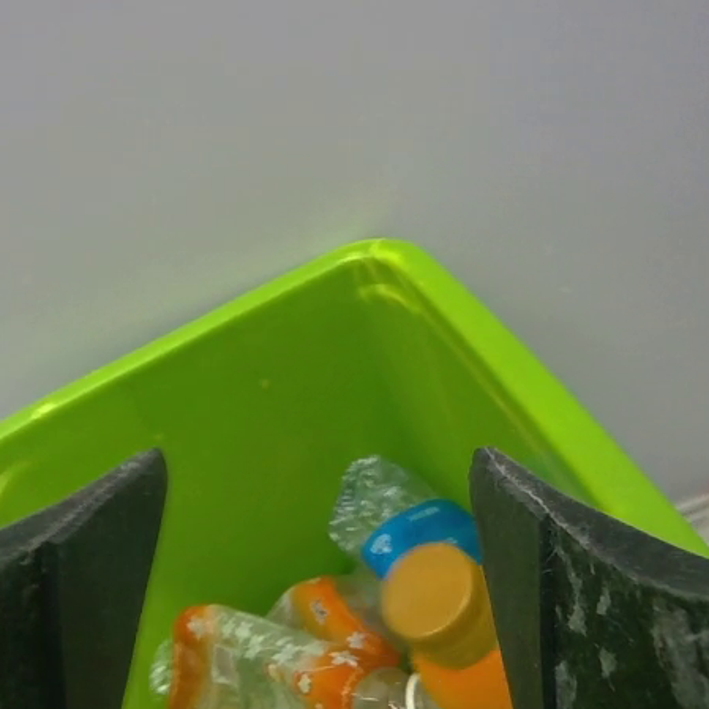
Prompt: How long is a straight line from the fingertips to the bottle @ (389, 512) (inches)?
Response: 10.1 inches.

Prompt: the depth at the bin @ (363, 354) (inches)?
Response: 15.0 inches.

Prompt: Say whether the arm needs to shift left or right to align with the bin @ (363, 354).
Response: Right.

